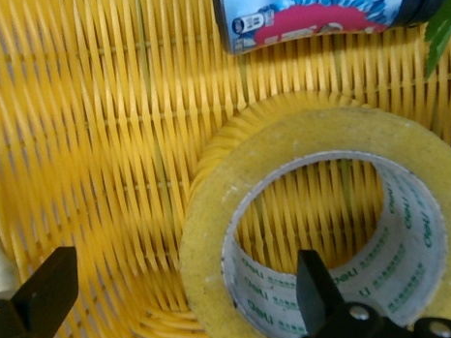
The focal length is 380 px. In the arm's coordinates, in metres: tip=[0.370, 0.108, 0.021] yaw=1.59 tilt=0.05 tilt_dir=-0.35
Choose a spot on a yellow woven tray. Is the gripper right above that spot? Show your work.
Yellow woven tray: at (76, 81)
Where the gripper would land: (190, 258)
Offset right in the image ≈ -0.050 m
Offset up in the image ≈ 0.077 m
Image right, in the arm's axes = (cos(yaw), sin(yaw)) = (cos(1.59), sin(1.59)) = (-0.019, 1.000)
Image up, in the arm's axes = (-sin(yaw), cos(yaw)) = (-1.000, -0.019)
Move = offset right × image right + offset up × image up = -0.050 × (-0.019, 1.000) + 0.077 × (-1.000, -0.019) = (-0.076, -0.051) m
New position = tip + move = (0.370, 0.108) + (-0.076, -0.051) = (0.294, 0.057) m
Length of the move = √((-0.076)² + (-0.051)²) = 0.092 m
Lined up (within 0.02 m)? 0.092 ≥ 0.02, so no
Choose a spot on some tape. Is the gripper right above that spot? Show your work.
Tape: at (328, 150)
Where the gripper would land: (190, 258)
Offset right in the image ≈ 0.050 m
Offset up in the image ≈ 0.055 m
Image right, in the arm's axes = (cos(yaw), sin(yaw)) = (cos(1.59), sin(1.59)) = (-0.019, 1.000)
Image up, in the arm's axes = (-sin(yaw), cos(yaw)) = (-1.000, -0.019)
Move = offset right × image right + offset up × image up = 0.050 × (-0.019, 1.000) + 0.055 × (-1.000, -0.019) = (-0.056, 0.049) m
New position = tip + move = (0.370, 0.108) + (-0.056, 0.049) = (0.314, 0.157) m
Length of the move = √((-0.056)² + 0.049²) = 0.074 m
Lined up (within 0.02 m)? 0.074 ≥ 0.02, so no
